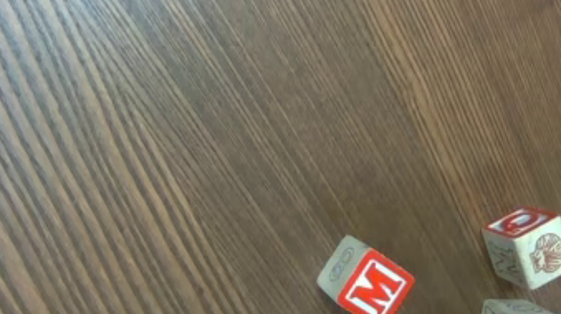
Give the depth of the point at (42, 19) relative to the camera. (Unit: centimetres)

23.7 cm

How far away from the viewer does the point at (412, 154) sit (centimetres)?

28.3 cm

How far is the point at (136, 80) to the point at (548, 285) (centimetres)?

25.5 cm

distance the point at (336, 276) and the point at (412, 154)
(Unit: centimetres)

7.6 cm

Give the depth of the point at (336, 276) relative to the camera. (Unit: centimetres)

26.0 cm

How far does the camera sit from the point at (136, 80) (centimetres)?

24.8 cm

